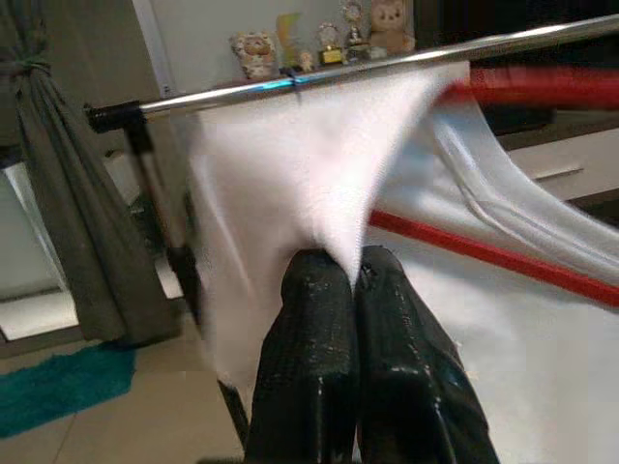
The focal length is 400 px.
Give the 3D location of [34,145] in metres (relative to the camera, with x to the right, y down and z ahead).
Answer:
(-0.715, -0.225, 1.004)

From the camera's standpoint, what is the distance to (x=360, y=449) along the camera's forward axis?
64 mm

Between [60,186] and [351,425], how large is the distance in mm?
1210

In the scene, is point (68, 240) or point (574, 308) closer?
point (574, 308)

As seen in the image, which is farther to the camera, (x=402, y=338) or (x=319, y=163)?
(x=319, y=163)

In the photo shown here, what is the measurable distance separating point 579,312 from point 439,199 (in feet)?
0.200

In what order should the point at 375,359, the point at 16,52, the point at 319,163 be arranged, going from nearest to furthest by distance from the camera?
the point at 375,359 < the point at 319,163 < the point at 16,52

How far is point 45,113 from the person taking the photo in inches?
39.91

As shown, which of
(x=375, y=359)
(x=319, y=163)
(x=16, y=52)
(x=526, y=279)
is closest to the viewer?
(x=375, y=359)

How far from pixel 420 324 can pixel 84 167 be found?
1.202 m

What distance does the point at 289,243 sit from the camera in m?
0.085

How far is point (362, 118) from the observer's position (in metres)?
0.101

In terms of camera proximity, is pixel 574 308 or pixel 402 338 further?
pixel 574 308

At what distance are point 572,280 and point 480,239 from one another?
0.106ft

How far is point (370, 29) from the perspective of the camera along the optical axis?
3.790 ft

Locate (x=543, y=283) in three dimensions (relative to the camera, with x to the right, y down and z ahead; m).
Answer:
(0.079, 0.017, 0.132)

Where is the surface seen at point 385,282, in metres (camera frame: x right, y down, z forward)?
(0.014, 0.009, 0.073)

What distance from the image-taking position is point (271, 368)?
63 millimetres

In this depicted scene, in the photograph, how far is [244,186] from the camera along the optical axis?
4.28 inches

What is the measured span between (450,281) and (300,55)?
1.108 meters

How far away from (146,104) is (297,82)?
15.9cm

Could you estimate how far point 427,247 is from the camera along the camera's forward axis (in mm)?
127

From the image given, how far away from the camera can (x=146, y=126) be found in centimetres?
40.5
